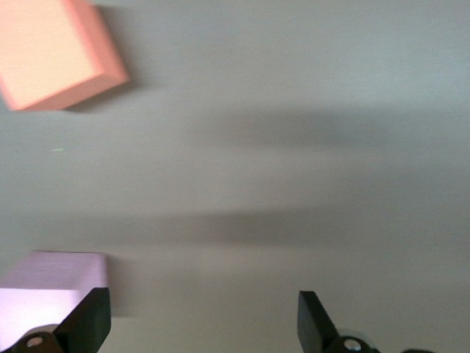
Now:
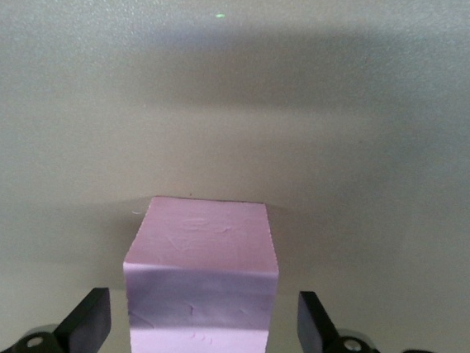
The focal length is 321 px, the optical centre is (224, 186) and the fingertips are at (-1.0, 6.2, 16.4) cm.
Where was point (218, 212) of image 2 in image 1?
[66, 259]
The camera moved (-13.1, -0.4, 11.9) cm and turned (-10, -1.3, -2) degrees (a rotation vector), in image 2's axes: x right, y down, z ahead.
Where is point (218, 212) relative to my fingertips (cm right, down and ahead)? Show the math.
Match in image 1: (66, 259)
Lens distortion: small
Corrected for the turn = (66, 259) rotated by (10, 1.3, 2) degrees = (77, 196)
Shift in x = 77 - 218 = -141 px
Pixels from centre = 77 - 224 = -147 px
Depth = (focal length * move right - pixels from centre * move ahead) / shift = (321 * (-13.1) - (-147) * 11.9) / (-141) = (-4205.1 - (-1749.3)) / (-141) = -2455.8 / (-141) = 17.4 cm
Right of the camera = (x - centre x) * depth / focal length = (218 - 224) * 17.4 / 321 = -0.3 cm
Down from the camera = (y - centre y) * depth / focal length = (212 - 186) * 17.4 / 321 = 1.4 cm
Offset = (right, down, depth) - fingertips = (-0.3, 1.4, 17.4) - (-1.0, 6.2, 16.4) = (0.7, -4.8, 1.0) cm
Between the fingers? no
